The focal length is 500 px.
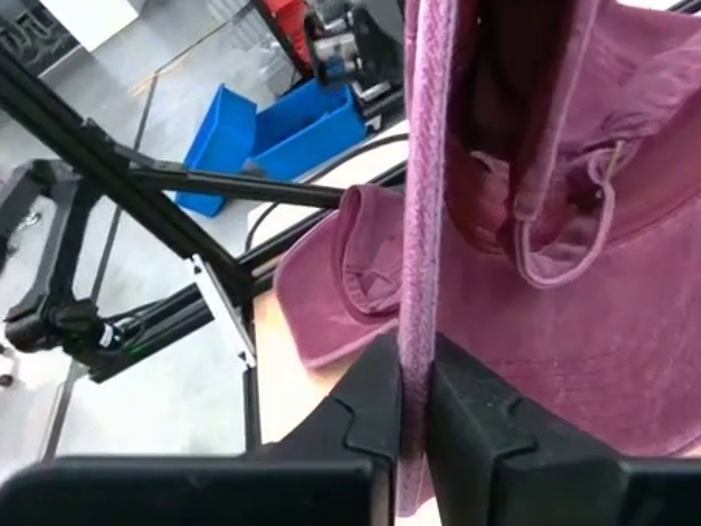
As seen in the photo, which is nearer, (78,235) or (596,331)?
(596,331)

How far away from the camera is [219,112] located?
92.40 inches

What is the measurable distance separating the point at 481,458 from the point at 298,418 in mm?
492

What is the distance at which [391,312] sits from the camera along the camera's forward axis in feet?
1.677

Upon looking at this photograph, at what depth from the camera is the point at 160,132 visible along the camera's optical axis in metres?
3.682

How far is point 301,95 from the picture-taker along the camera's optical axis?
243.5 cm

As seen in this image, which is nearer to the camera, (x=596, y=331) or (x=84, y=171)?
(x=596, y=331)

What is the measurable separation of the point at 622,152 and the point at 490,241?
0.154 ft

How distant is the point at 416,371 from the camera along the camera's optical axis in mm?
88

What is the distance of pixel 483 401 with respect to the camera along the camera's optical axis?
7.1 cm

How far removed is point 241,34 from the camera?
2611 millimetres

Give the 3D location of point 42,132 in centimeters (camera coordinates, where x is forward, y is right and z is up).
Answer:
(47.8, -29.6, 12.5)

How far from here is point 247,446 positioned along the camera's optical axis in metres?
0.540

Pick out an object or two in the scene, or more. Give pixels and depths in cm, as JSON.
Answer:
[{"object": "maroon hat", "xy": [633, 202], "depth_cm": 15.0}]

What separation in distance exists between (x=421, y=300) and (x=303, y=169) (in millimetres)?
2393

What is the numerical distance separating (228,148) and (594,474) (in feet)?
8.104

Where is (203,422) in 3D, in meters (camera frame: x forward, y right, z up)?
(1.796, -0.530, -0.578)

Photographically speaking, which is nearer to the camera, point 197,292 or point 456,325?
point 456,325
